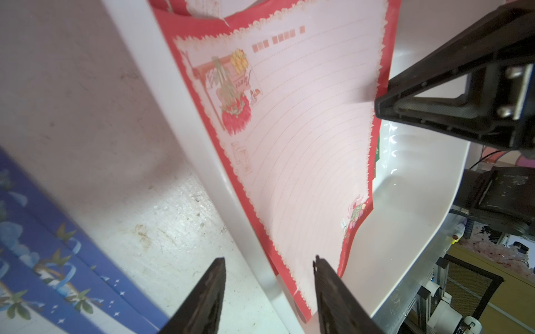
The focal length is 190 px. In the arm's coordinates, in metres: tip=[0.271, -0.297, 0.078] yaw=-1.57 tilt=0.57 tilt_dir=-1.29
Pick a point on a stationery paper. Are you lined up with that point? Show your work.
Stationery paper: pixel (285, 68)
Spot straight below the gripper: (268, 269)
Error right in the image: about 0.038 m
Error up in the image: about 0.095 m
Image right, in the arm's axes = (cos(yaw), sin(yaw)) = (cos(-1.57), sin(-1.57)) = (0.001, -1.000)
Image up, in the arm's axes = (-sin(yaw), cos(yaw)) = (1.000, 0.001)
Move = error right * image right + error up * image up = 0.038 * (0.001, -1.000) + 0.095 * (1.000, 0.001) = (0.095, -0.038) m
Target = tip + move = (0.271, -0.297) + (0.095, -0.038) = (0.366, -0.335) m
Length of the move = sqrt(0.095^2 + (-0.038)^2) = 0.102 m
Lined up (within 0.02 m)? 0.102 >= 0.02, so no
